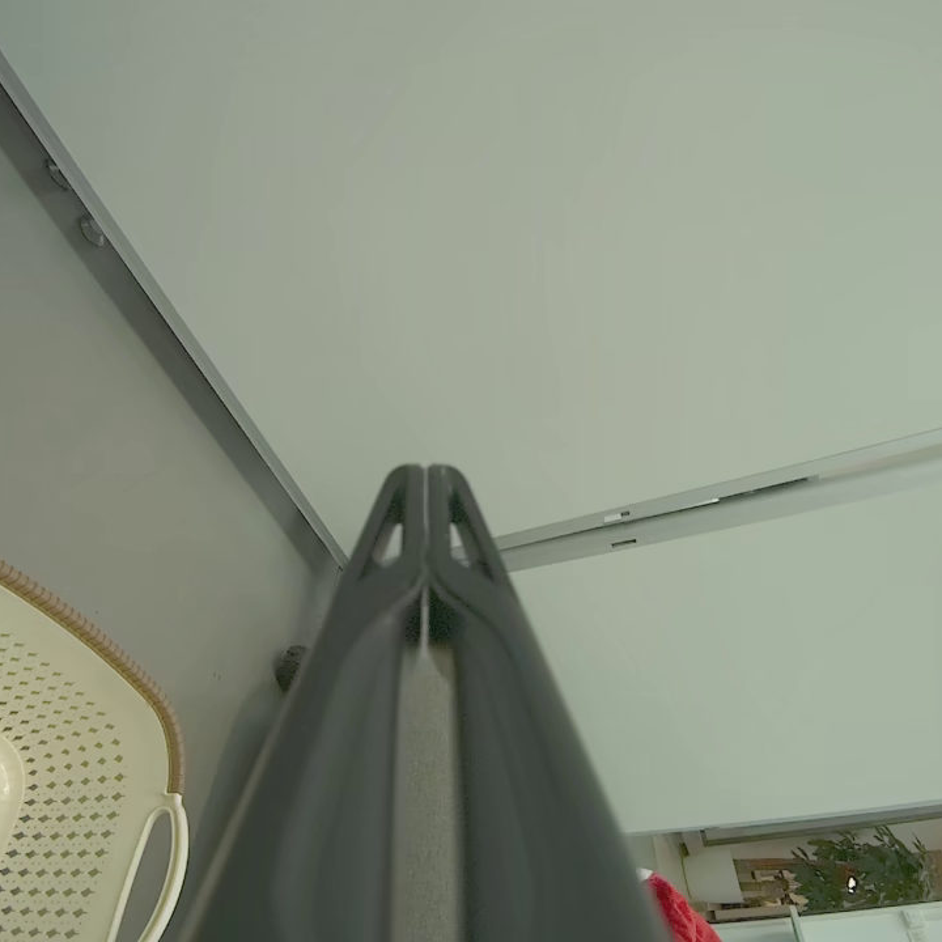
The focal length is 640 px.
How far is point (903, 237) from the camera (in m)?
0.622
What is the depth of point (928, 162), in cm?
57.7
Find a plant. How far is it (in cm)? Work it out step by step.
Location: (856, 874)
Edges: (795, 875), (926, 861)
Size in pixels = sqrt((926 - 795)^2 + (875 - 861)^2) = 132 px
Real size: about 70.4 cm
Distance = focal length * real size / size in pixels = 640 * 70.4 / 132 = 341.3 cm
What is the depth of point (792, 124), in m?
0.573
